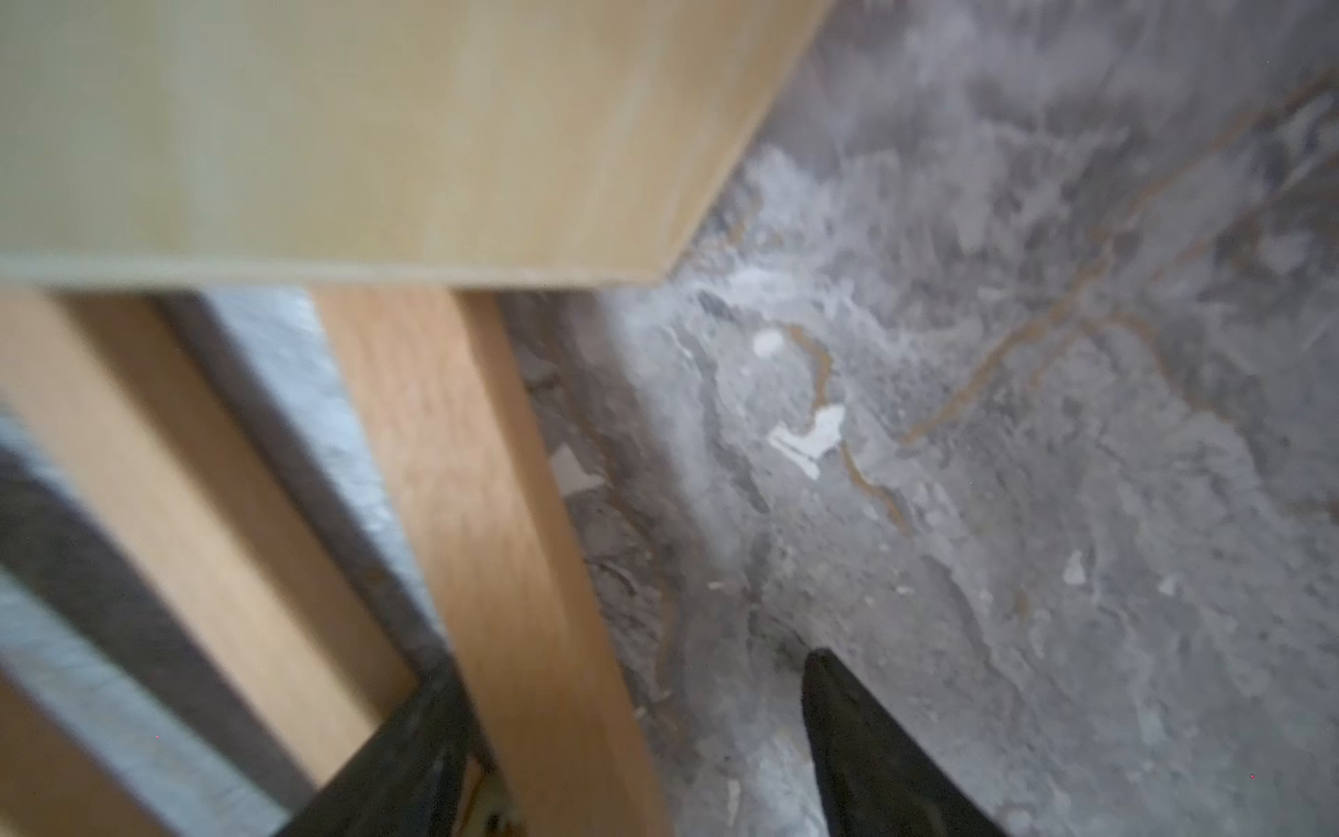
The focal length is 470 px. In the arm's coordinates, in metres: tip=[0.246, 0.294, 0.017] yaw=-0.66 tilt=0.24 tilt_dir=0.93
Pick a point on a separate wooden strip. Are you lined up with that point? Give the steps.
Separate wooden strip: at (104, 388)
Spot straight below the gripper: (645, 663)
Offset right in the image ≈ -0.080 m
Offset up in the image ≈ 0.057 m
Image right, in the arm's axes = (cos(yaw), sin(yaw)) = (cos(-0.66), sin(-0.66)) = (0.790, -0.613)
Image up, in the arm's axes = (-sin(yaw), cos(yaw)) = (0.613, 0.790)
Move = offset right × image right + offset up × image up = -0.080 × (0.790, -0.613) + 0.057 × (0.613, 0.790) = (-0.028, 0.094) m
Target = tip + move = (0.246, 0.294) + (-0.028, 0.094) = (0.218, 0.388) m
Length of the move = √((-0.028)² + 0.094²) = 0.098 m
Lined up (within 0.02 m)? 0.098 ≥ 0.02, so no
